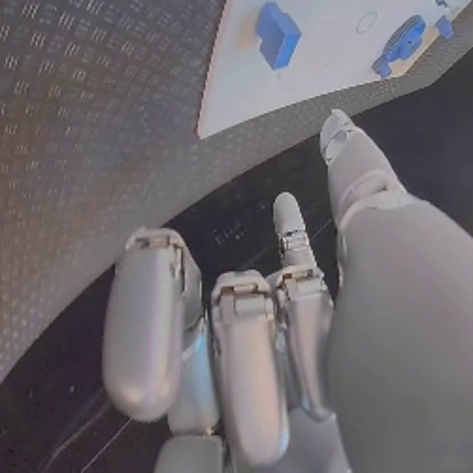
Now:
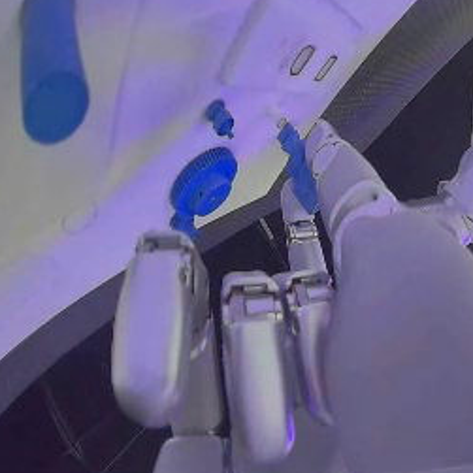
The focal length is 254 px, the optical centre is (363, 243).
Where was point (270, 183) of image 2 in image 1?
[408, 65]
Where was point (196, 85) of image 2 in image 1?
out of view
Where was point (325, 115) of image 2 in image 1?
[455, 18]
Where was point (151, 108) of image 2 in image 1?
out of view
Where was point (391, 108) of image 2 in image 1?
out of view
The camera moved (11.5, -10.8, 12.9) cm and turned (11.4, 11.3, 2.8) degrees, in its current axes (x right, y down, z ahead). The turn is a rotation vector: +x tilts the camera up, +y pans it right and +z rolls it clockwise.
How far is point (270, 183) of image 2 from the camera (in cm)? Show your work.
Match in image 1: (408, 65)
Lens distortion: too large to triangulate
Depth by eye ≈ 34.4 cm
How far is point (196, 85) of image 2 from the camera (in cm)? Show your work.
Match in image 1: out of view, so can't triangulate
Depth by eye ≈ 11.3 cm
